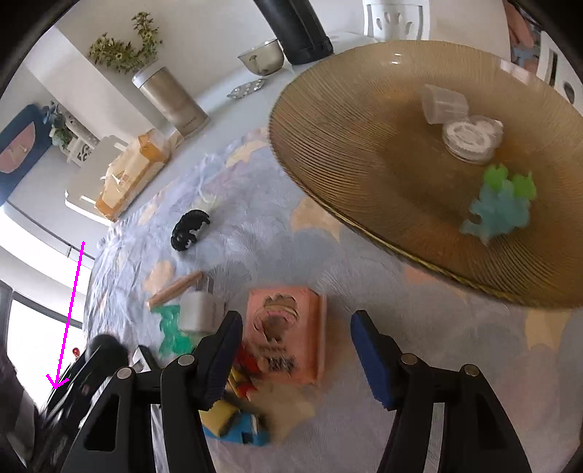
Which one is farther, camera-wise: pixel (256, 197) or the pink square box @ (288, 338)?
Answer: Pixel (256, 197).
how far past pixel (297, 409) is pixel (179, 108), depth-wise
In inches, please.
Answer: 8.5 inches.
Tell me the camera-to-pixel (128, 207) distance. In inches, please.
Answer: 14.5 inches.
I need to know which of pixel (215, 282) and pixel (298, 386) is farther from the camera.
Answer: Pixel (215, 282).
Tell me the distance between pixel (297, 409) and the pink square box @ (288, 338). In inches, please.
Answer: 1.9 inches.
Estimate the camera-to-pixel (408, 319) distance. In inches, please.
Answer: 4.4 inches.
